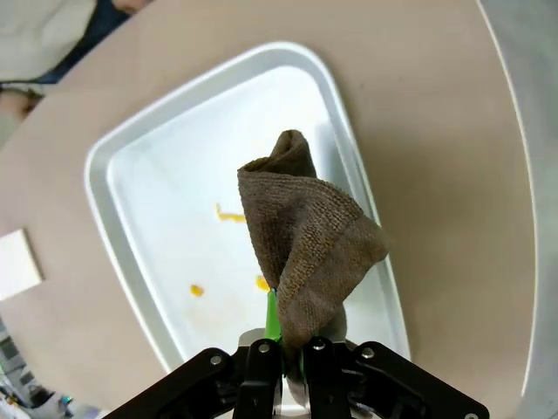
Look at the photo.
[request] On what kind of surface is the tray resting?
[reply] A beige tabletop
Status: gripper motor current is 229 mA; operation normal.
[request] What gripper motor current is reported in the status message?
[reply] 229 mA
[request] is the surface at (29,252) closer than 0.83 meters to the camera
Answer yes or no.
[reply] Yes.
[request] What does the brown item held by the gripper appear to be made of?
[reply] It appears to be made of a soft, textured woven fabric.
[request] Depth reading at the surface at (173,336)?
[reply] It's about 0.376 meters away.
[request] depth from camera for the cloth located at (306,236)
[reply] About 0.110 meters.
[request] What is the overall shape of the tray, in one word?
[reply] Rectangular
